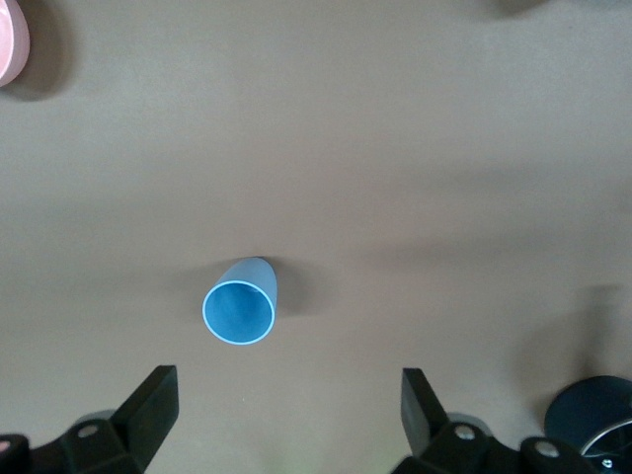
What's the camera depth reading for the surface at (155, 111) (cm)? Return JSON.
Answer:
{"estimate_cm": 45.1}
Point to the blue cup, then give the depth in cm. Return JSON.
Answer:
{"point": [240, 302], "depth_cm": 49.3}
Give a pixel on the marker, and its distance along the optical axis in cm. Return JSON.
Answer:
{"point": null, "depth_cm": null}
